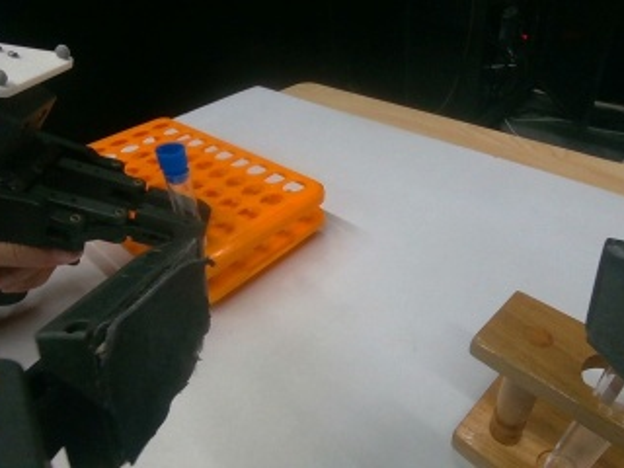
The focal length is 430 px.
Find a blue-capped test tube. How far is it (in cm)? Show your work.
Position in the image: (172, 156)
Endpoints: (169, 142), (184, 215)
Apparent size = sqrt((184 - 169)^2 + (215 - 142)^2) = 75 px
Physical size ≈ 4.3 cm
Depth = focal length * physical size / apparent size = 430 * 4.3 / 75 = 24.7 cm
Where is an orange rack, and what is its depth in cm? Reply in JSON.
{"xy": [264, 199], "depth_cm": 31.5}
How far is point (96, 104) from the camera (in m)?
1.019
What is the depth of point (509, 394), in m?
0.173
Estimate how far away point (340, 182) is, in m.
0.417
